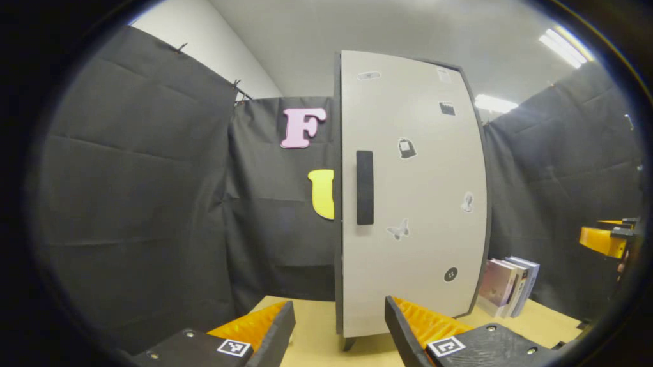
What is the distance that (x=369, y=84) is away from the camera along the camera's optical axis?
1.573 feet

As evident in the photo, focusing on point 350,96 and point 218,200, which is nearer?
point 350,96

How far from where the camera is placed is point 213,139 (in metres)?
1.073

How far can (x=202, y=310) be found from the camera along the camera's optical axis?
0.672 metres

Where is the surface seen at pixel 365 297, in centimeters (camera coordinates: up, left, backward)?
(-29.6, -8.7, -39.6)

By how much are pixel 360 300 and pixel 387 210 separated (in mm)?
247

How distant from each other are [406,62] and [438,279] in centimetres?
70.6

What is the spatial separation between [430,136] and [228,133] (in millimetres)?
1211

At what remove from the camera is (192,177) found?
0.885 m

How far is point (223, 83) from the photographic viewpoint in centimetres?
115.9

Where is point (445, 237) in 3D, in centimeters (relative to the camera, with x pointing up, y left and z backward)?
(-14.3, -28.4, -41.2)

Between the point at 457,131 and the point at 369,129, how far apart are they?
0.805 feet

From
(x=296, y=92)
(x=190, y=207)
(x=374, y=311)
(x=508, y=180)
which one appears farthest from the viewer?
(x=296, y=92)

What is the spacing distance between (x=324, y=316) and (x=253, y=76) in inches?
120.87

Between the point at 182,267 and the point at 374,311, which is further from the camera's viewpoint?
the point at 182,267

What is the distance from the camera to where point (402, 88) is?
47.5 cm

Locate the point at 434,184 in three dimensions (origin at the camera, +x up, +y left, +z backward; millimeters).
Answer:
(-1, -254, -432)

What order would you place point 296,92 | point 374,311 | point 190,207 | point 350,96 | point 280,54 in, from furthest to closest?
point 296,92
point 280,54
point 190,207
point 350,96
point 374,311

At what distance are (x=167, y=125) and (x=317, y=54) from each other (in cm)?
251.2

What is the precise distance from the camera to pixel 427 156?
1.449ft

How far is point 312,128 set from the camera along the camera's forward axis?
4.488 feet

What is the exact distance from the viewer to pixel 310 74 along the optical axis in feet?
9.564

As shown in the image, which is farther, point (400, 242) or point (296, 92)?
point (296, 92)
